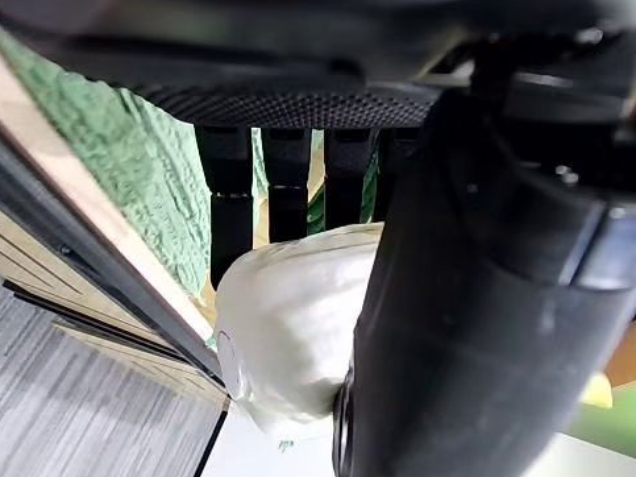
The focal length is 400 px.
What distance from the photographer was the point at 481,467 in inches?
2.71

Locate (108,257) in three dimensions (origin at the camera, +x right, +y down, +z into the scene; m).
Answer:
(-0.148, 0.013, 0.283)

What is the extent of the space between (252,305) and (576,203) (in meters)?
0.096

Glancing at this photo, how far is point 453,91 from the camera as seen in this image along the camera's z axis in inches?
2.25

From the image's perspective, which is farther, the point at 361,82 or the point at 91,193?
the point at 91,193

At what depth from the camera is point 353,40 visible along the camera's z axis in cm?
4.8

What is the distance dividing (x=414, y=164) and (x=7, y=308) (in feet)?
3.812

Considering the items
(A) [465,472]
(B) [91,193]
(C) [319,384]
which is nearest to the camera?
(A) [465,472]

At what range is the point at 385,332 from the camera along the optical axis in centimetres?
6.6

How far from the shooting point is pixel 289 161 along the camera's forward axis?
0.469 ft

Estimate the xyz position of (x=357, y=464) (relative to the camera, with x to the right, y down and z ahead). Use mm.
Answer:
(8, 47, 84)

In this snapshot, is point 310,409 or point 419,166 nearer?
point 419,166

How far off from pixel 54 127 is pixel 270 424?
187 millimetres

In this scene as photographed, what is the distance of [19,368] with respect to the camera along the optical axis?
3.311 feet

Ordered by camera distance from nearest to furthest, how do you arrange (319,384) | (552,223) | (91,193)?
(552,223), (319,384), (91,193)

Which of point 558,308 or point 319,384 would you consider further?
point 319,384

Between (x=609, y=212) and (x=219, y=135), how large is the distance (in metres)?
0.112

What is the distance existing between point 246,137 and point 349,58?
87 mm

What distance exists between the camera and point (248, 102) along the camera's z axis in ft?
0.261

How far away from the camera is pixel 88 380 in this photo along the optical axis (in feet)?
4.198

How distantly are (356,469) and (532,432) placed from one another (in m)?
0.038

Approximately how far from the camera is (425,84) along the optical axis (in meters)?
0.060

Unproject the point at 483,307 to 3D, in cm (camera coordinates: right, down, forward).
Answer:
(2.2, 0.9, 5.2)
